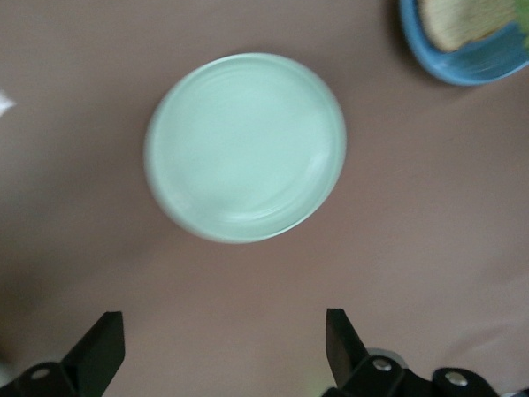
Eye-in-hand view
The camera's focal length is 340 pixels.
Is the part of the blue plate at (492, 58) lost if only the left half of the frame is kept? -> yes
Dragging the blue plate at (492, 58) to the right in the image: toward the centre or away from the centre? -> away from the centre
